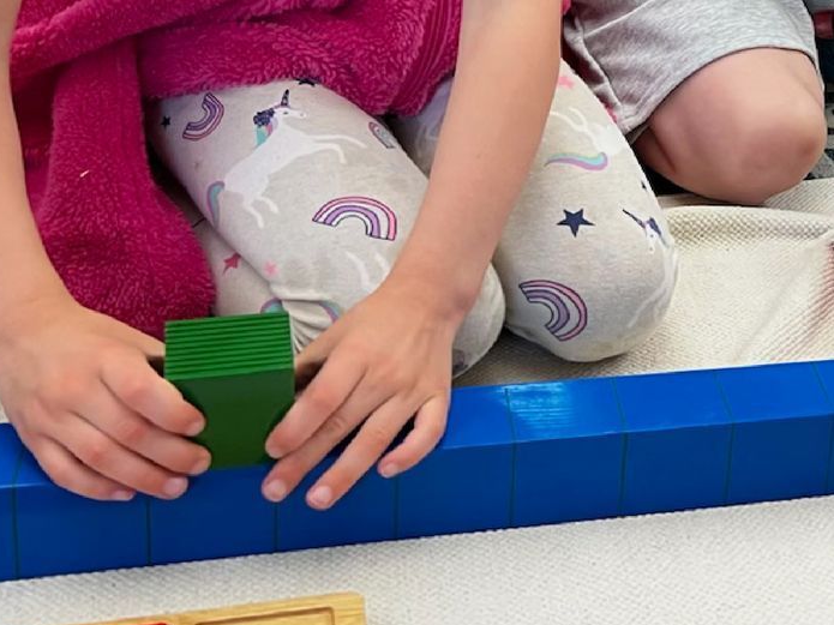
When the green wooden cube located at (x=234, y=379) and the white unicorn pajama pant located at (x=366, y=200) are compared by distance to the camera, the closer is the green wooden cube.
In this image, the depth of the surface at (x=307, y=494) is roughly 65.9 cm.
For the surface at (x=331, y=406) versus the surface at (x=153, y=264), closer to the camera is the surface at (x=331, y=406).
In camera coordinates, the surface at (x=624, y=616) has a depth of 66.2 cm.
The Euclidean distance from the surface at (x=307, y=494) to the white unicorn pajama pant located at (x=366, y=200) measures 17.5 cm.
